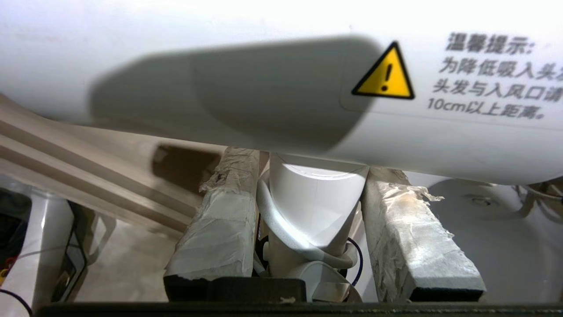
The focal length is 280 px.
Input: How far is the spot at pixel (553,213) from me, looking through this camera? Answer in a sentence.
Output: The estimated depth of the spot at pixel (553,213) from the camera is 68.4 cm.
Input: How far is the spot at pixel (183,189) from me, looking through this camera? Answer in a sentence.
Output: The estimated depth of the spot at pixel (183,189) from the camera is 69.3 cm.
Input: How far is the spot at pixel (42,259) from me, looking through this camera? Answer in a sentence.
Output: The estimated depth of the spot at pixel (42,259) from the camera is 64.4 cm.
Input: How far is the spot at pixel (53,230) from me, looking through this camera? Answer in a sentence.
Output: The estimated depth of the spot at pixel (53,230) from the camera is 64.8 cm.
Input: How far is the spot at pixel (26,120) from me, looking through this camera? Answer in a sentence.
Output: The estimated depth of the spot at pixel (26,120) from the camera is 56.3 cm.
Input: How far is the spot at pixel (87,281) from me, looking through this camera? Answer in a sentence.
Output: The estimated depth of the spot at pixel (87,281) from the camera is 88.6 cm.
